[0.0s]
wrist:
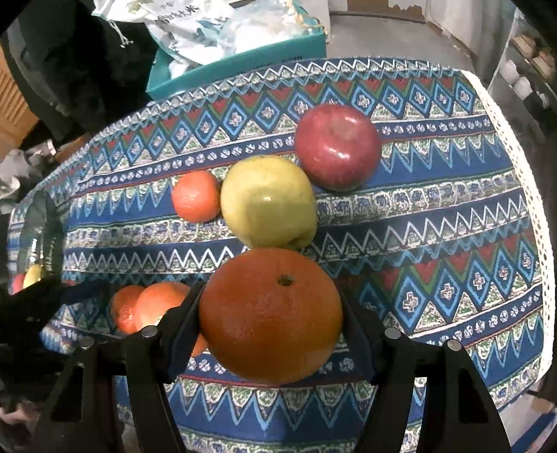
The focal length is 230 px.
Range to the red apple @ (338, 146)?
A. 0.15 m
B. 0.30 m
A
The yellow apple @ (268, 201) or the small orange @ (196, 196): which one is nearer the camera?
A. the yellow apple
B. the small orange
A
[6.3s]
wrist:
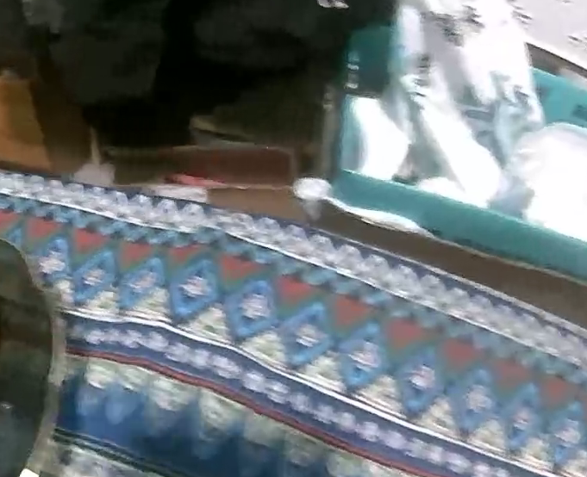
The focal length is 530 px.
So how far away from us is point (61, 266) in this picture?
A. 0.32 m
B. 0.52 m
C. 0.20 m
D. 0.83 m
A
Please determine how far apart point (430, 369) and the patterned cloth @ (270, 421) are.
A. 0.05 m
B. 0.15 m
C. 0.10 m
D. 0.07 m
C
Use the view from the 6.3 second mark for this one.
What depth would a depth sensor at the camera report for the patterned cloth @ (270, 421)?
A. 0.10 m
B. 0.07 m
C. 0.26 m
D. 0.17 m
C
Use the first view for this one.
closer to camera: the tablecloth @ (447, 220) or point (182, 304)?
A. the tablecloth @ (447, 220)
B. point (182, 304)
B
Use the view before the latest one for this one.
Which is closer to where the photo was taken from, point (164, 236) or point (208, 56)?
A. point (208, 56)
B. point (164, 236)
B
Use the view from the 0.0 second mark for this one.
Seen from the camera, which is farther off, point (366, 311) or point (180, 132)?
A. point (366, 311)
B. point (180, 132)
B
